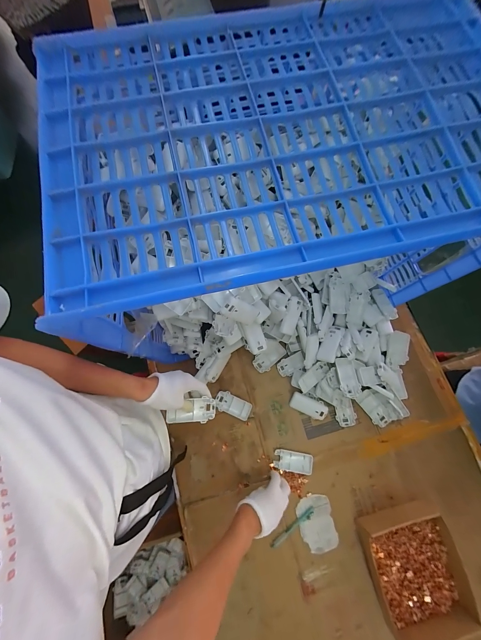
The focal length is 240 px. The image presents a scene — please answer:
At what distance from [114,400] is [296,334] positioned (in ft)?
1.437

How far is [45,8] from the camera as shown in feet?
3.946

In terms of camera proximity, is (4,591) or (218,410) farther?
(218,410)

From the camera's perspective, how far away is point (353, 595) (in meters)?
0.532

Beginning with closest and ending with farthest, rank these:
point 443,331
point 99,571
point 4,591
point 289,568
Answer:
point 4,591
point 99,571
point 289,568
point 443,331

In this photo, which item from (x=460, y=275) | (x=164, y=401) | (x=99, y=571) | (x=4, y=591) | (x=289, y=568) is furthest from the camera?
(x=289, y=568)

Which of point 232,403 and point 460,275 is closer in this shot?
point 460,275

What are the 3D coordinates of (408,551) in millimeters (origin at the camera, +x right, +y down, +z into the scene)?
(380, 523, 548)

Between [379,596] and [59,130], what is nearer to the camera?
[59,130]

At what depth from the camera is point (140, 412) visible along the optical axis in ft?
1.517

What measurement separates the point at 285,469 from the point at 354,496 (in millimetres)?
178

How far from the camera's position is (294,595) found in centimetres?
53.3

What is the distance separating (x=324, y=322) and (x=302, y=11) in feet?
1.767

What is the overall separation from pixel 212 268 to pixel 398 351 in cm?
62.6

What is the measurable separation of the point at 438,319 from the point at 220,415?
107.6 centimetres

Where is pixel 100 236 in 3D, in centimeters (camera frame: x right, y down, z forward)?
(-15.3, -9.1, 26.5)

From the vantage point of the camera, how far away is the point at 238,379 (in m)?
0.656

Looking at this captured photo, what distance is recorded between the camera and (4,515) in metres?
0.192

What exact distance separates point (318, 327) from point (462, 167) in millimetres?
384

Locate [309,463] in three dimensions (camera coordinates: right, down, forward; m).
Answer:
(0.169, 0.352, 0.596)

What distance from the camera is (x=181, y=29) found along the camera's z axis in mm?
354

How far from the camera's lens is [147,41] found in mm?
338

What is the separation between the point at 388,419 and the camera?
62.4 cm
